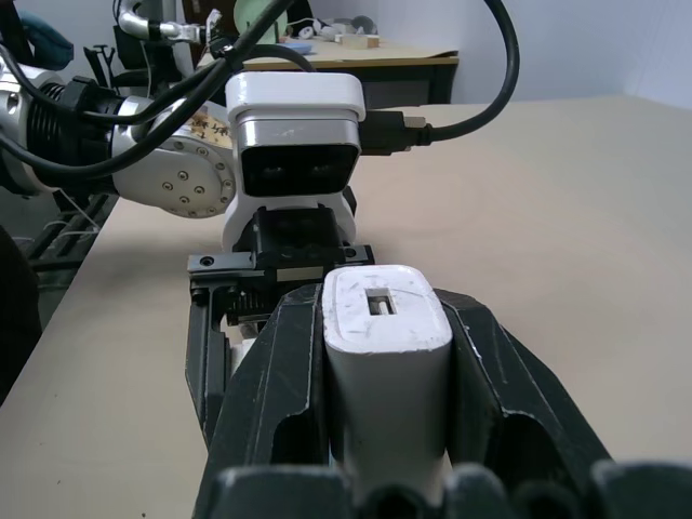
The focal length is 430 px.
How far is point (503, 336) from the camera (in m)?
0.07
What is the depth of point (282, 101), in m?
0.14
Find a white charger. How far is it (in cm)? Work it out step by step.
Location: (380, 362)
Opposite edges: (333, 383), (448, 379)
Span in pixels = sqrt((448 - 333)^2 + (383 - 379)^2) = 115 px
Actual span ≈ 1.9 cm
Distance from the camera = focal length * actual span / span in pixels = 430 * 1.9 / 115 = 7.1 cm
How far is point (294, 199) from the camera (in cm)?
18.4
